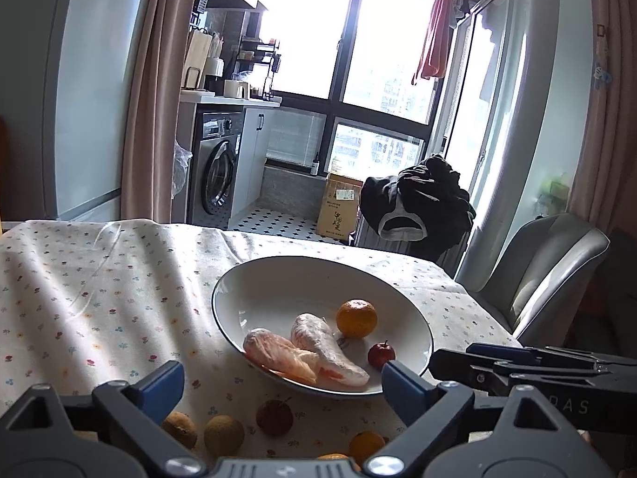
Measured across, the dark red fruit comes to 2.7 centimeters.
In this photo, of the tablecloth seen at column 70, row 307 and the dark red fruit, the one closer to the camera is the dark red fruit.
The white plate seen at column 270, row 279 and the orange seen at column 356, row 317 are 10.1 centimeters apart.
A string stretched from the tablecloth to the dark red fruit seen at column 273, row 418 would measure 22.3 centimeters.
